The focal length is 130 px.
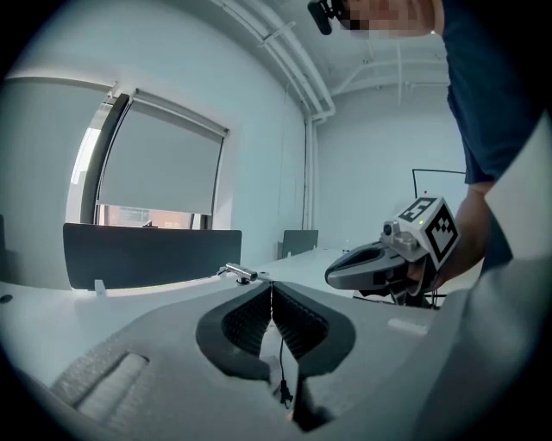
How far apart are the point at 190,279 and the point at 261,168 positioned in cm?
89.8

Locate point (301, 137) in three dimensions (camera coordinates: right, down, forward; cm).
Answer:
(35.2, -112.2, 159.8)

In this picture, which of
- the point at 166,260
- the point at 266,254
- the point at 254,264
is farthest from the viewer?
the point at 266,254

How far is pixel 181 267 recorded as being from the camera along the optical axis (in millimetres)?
485

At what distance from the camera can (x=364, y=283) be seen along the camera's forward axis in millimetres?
129

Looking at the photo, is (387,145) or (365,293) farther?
(387,145)

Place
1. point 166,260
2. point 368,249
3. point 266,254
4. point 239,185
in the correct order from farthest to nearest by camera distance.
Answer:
point 266,254, point 239,185, point 166,260, point 368,249

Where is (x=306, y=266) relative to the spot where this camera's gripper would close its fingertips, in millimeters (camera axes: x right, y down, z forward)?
(221, 301, 812)

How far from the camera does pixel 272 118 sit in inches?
44.06

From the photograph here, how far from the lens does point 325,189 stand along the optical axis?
1.751 m

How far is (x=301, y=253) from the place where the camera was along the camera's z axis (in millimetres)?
1340

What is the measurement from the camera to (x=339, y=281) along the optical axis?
5.71 inches

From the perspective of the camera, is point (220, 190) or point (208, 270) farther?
point (220, 190)

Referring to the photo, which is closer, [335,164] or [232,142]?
[232,142]

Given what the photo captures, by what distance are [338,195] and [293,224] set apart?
783mm

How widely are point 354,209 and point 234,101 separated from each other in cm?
172.8

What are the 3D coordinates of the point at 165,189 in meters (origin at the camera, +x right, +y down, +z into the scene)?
(-0.640, -0.174, 0.613)

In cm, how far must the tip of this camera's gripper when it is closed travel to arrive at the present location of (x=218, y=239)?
60.3

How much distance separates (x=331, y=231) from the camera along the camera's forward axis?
1.673 metres

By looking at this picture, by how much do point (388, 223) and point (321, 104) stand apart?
2414 mm

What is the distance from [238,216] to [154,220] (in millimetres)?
675

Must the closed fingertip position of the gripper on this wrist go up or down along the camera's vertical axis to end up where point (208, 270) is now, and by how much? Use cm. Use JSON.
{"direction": "down", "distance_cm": 20.6}

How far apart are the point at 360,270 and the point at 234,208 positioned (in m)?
0.772

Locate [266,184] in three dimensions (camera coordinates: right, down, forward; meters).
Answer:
(-0.073, -0.286, 1.060)

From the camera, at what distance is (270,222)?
110.5 cm

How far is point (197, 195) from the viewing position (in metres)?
0.784

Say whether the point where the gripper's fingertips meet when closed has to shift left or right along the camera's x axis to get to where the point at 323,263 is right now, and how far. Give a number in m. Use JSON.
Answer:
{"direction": "right", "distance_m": 0.393}
